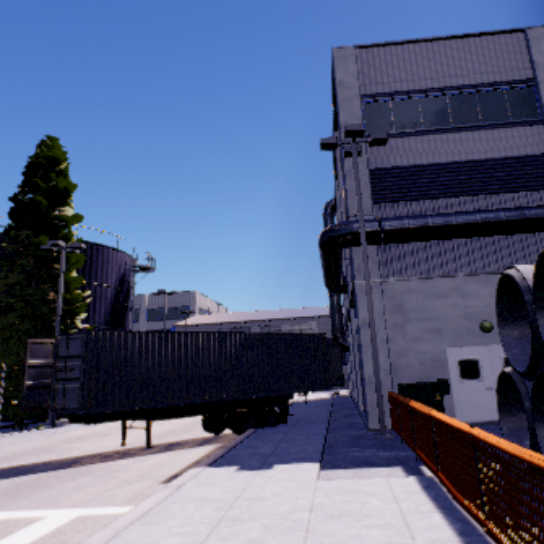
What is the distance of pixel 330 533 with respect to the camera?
6.78 m

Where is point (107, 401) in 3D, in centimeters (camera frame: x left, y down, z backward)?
(494, 382, -1659)

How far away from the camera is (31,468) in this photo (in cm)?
1583

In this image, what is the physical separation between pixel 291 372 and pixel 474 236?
9130 mm

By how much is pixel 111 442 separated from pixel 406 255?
13460 mm

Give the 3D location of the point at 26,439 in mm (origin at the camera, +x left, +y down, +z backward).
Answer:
(10883, 7270, -24730)

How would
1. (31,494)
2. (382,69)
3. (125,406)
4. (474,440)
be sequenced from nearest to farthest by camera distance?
(474,440) < (31,494) < (125,406) < (382,69)

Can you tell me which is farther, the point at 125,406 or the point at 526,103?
the point at 526,103

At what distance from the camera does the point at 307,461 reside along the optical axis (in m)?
12.1

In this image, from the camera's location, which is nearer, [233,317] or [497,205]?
[497,205]

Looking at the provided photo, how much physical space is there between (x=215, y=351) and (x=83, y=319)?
71.6 feet

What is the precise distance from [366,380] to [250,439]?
447 centimetres

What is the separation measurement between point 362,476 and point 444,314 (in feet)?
31.0

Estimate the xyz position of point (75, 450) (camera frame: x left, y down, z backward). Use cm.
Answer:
(684, 612, -1943)

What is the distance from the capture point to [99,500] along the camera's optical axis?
10.9m

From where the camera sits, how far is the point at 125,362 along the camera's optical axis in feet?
56.2

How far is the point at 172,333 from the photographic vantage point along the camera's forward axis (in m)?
18.4

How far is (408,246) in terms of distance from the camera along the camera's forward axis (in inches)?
764

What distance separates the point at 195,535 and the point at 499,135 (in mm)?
18251

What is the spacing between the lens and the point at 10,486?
13182 mm

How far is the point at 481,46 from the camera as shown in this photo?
20418 millimetres

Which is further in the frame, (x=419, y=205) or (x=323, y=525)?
(x=419, y=205)

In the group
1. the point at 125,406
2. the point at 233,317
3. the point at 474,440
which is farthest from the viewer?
the point at 233,317
